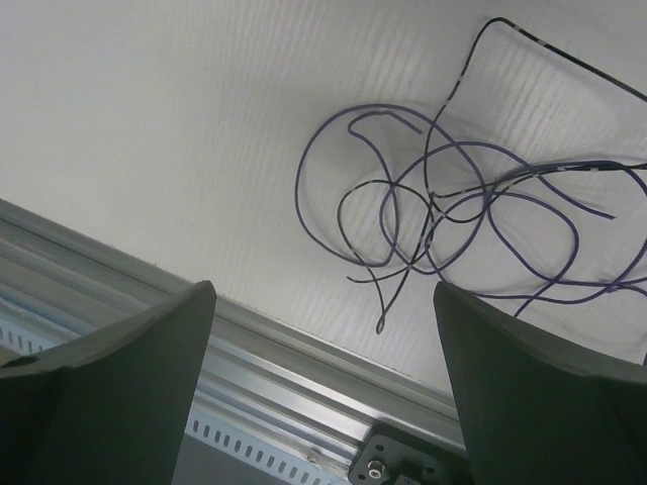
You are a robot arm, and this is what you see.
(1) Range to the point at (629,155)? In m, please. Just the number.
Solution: 0.183
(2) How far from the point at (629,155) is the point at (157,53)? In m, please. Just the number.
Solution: 0.250
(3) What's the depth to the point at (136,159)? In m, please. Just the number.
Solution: 0.255
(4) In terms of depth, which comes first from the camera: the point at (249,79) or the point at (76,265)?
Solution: point at (249,79)
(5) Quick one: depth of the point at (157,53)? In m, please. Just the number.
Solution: 0.222
